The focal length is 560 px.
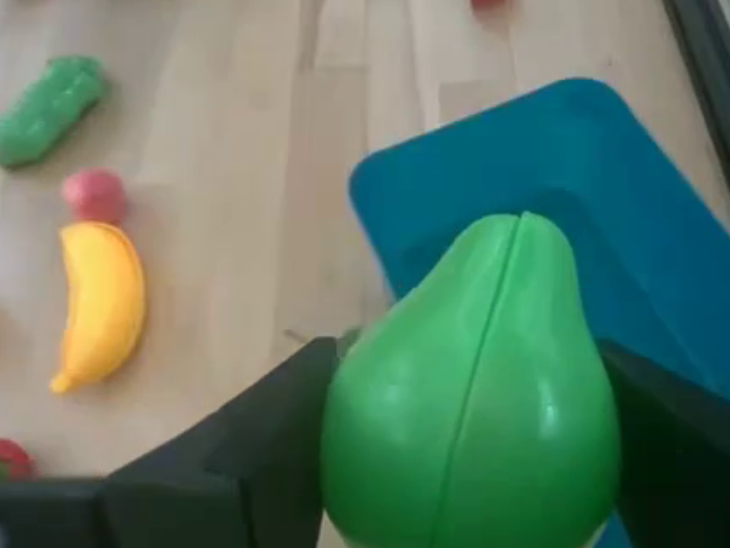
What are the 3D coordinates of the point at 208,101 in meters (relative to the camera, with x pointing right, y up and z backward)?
(-0.100, 0.112, -0.371)

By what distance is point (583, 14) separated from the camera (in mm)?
353

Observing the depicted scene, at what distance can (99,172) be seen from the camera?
328 mm

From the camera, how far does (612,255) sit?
277 mm

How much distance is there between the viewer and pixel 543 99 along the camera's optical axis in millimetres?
252

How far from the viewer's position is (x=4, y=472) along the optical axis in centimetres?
26.0

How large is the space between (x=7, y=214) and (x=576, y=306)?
0.368 m

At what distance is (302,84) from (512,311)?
12.36 inches

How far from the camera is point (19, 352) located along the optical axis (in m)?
0.311

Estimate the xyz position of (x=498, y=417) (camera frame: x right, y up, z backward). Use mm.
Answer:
(18, -20, -76)

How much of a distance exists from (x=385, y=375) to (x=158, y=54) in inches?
15.22

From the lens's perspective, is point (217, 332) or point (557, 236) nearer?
point (557, 236)

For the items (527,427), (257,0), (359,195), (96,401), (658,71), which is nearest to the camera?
(527,427)

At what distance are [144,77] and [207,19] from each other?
0.205ft

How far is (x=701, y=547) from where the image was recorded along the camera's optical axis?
0.216 ft

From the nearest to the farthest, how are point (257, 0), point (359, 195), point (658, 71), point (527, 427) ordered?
point (527, 427)
point (359, 195)
point (658, 71)
point (257, 0)

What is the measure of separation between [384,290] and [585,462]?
216mm

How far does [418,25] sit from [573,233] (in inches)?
7.20

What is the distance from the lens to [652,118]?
31.2cm

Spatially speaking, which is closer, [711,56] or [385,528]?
[385,528]

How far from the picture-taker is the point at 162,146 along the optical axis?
360mm

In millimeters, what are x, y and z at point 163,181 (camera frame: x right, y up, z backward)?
(-121, 56, -348)

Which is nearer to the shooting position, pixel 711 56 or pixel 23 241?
pixel 711 56
